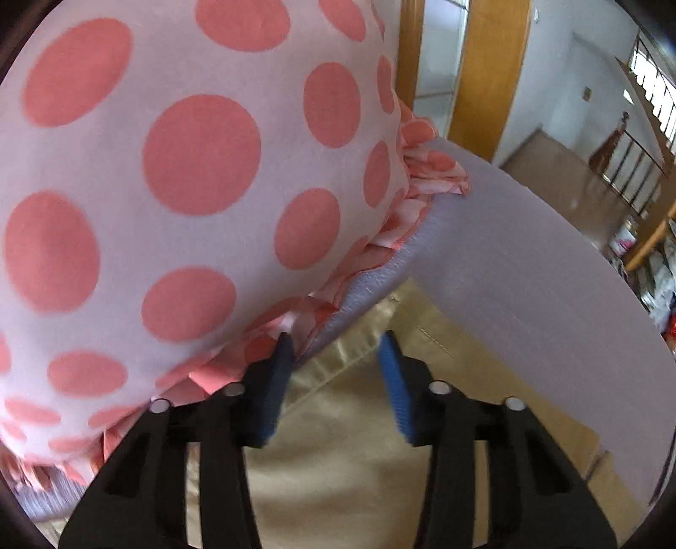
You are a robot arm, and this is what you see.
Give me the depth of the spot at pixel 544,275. about 15.1 centimeters
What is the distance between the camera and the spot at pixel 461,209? about 18.2 centimeters
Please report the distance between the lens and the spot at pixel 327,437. about 10.0 centimeters
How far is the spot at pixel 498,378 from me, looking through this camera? about 10.9 centimeters
